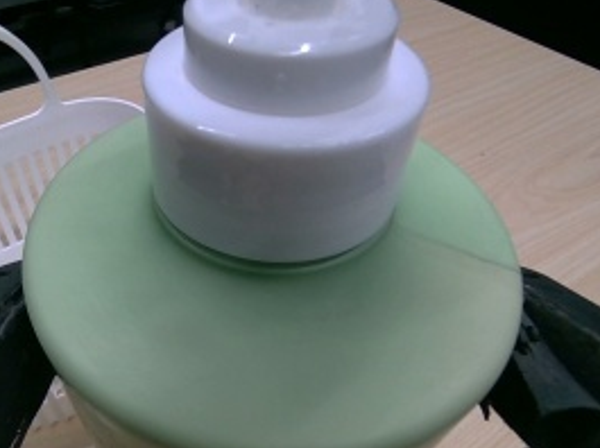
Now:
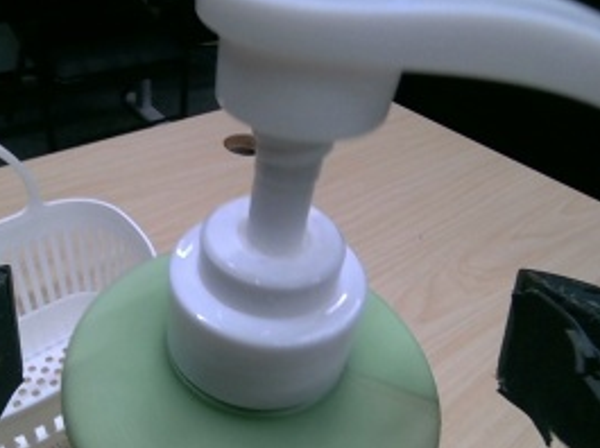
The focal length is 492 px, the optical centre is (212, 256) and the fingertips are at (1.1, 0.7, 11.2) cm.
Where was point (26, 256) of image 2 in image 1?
[45, 164]
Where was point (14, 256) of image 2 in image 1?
[33, 163]
